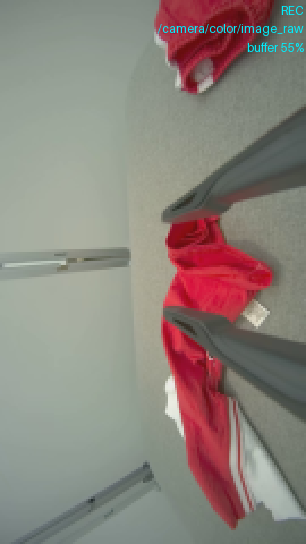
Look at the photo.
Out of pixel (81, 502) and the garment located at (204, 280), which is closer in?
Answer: The garment located at (204, 280).
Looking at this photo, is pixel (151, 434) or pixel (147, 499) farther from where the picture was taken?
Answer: Pixel (147, 499).
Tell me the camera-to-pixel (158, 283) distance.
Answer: ~15.8 inches.
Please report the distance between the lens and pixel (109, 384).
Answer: ~33.2 inches.
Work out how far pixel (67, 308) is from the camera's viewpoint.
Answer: ~28.6 inches.
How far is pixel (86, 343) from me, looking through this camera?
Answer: ~30.6 inches.
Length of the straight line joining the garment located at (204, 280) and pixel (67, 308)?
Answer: ~23.6 inches.
